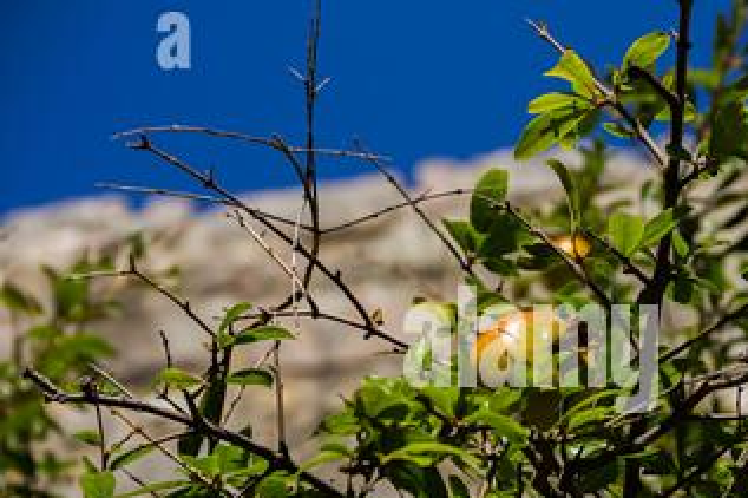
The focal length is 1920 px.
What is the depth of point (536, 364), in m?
1.204
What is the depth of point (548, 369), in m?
1.198
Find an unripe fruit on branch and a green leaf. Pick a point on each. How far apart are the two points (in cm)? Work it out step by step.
Unripe fruit on branch: pixel (515, 345), depth ~ 124.3 cm
Green leaf: pixel (423, 454), depth ~ 111.4 cm
Gap in the image plane ~ 8.3 cm
Depth gap = 124.3 - 111.4 = 12.9 cm
Total distance = sqrt(gap in the image plane**2 + depth gap**2) = sqrt(8.3**2 + 12.9**2) = 15.3 cm
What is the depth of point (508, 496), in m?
1.197
